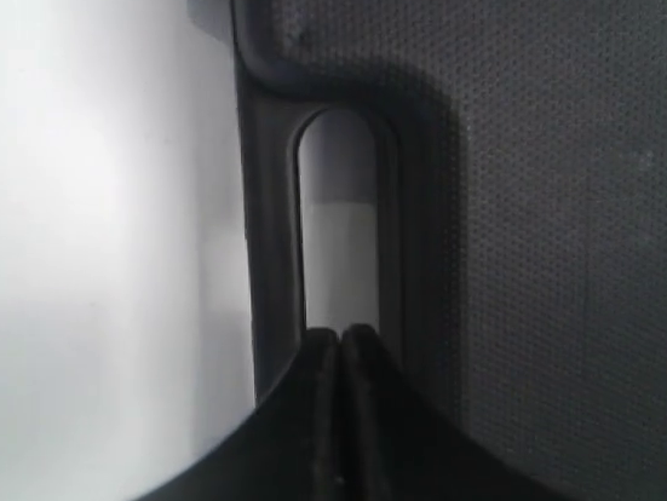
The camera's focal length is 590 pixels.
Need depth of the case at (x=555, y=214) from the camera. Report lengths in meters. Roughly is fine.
0.14 meters
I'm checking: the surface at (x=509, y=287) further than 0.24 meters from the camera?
no
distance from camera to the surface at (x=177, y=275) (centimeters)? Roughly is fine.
18 centimeters
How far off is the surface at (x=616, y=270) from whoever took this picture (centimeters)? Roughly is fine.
15 centimeters
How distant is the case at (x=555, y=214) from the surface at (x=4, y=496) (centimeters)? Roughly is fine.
18 centimeters
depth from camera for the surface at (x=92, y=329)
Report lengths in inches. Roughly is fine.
7 inches
